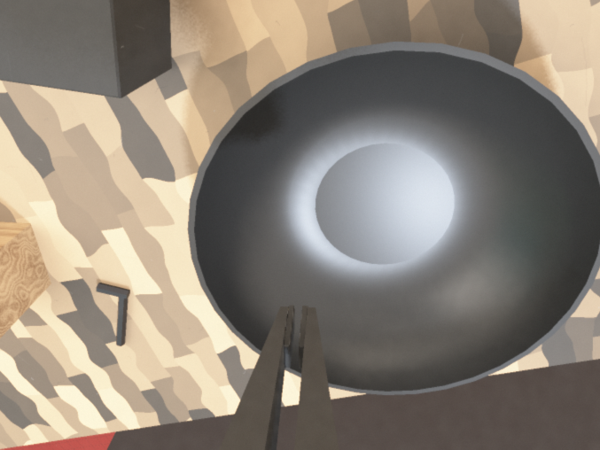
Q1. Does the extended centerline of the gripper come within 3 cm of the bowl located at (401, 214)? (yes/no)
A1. no

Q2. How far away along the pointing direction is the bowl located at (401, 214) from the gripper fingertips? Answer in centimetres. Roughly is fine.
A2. about 9 cm

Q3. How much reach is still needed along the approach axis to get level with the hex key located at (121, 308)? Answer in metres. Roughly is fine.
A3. about 0.10 m

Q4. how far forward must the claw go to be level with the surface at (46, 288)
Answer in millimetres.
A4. about 103 mm

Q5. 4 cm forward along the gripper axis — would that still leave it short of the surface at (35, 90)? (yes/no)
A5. yes

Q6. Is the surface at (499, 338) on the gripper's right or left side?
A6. right

